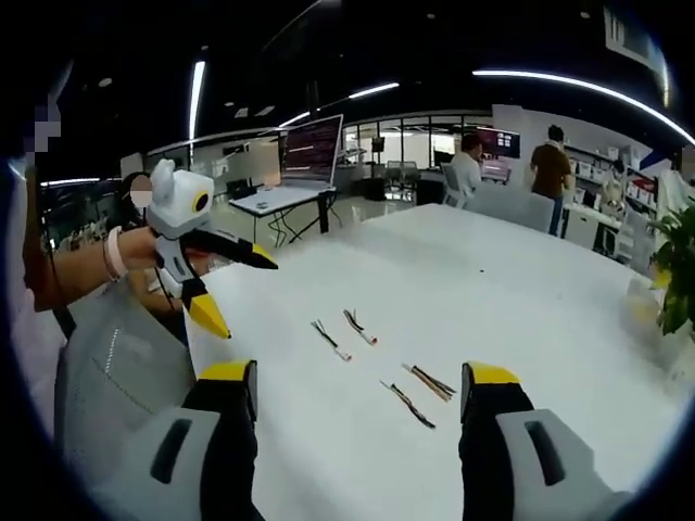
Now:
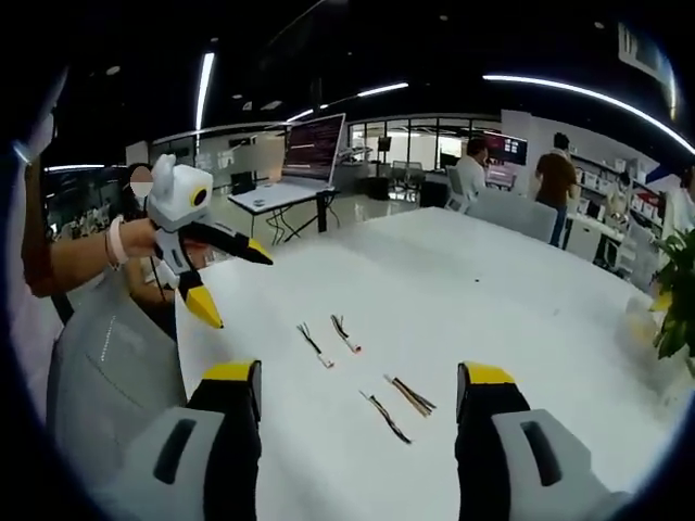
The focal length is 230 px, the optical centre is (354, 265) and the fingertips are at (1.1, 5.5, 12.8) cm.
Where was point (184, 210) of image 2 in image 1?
[185, 215]
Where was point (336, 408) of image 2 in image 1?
[357, 400]
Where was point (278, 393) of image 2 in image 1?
[289, 390]
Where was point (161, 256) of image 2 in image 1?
[162, 265]
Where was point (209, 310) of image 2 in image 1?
[214, 319]
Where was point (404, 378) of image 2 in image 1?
[421, 366]
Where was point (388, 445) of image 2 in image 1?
[409, 432]
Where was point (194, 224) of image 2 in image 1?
[196, 231]
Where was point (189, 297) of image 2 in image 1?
[193, 306]
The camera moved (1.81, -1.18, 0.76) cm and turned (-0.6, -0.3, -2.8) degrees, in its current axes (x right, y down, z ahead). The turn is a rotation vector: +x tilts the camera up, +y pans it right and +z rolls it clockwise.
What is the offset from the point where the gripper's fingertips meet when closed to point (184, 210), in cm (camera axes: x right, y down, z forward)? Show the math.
Same point in image 1: (185, 215)
Lens distortion: too large to triangulate
Depth by eye ≈ 20.0 cm
Right of the camera ≈ -19.0 cm
Down from the camera ≈ -6.2 cm
From the fingertips = (right, down, depth) - fingertips = (-19.0, -6.2, 20.0) - (1.1, 5.5, 12.8) = (-20.1, -11.7, 7.2) cm
If I closed now, would that point be between the fingertips? no
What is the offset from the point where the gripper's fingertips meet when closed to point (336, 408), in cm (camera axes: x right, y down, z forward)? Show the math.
Same point in image 1: (357, 400)
Lens distortion: too large to triangulate
Depth by eye ≈ 23.0 cm
Right of the camera ≈ -2.1 cm
Down from the camera ≈ 16.7 cm
From the fingertips = (right, down, depth) - fingertips = (-2.1, 16.7, 23.0) - (1.1, 5.5, 12.8) = (-3.2, 11.2, 10.2) cm
If I closed now, would that point be between the fingertips? no
